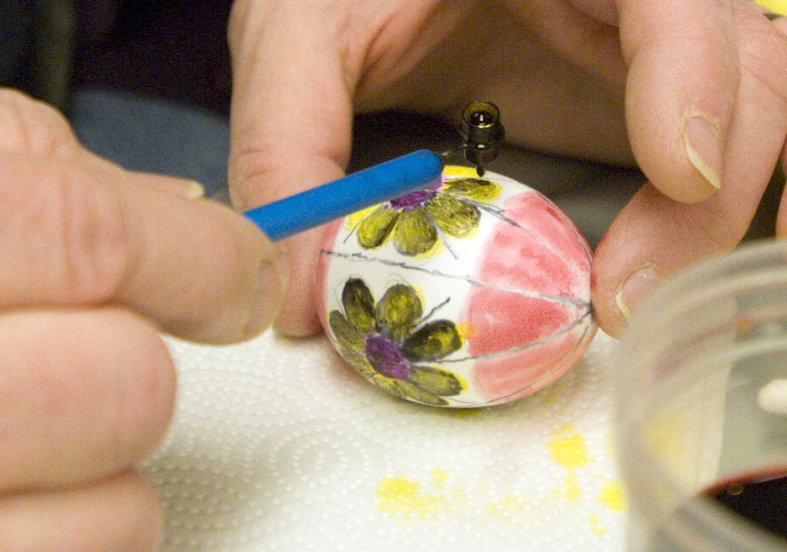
Kindly provide the distance between the blue kistka tool near <382, 179> and the decorated egg near <458, 291>. Roughly is fine.
3cm
Please tell me the depth of the decorated egg near <458, 291> as seen from the camera. Roughly is fine.
25cm
How far is it from the surface at <693, 177> over to the surface at <238, 455>? Roughly is fine.
11cm
Work out which of the surface at <552, 400> and the blue kistka tool near <382, 179> is closer to the camera.
The blue kistka tool near <382, 179>
Depth to the surface at <317, 155>, please. Roughly is fine.
30cm
What's the distance to the surface at <238, 455> from the camera position? Roughly is fine.
26cm
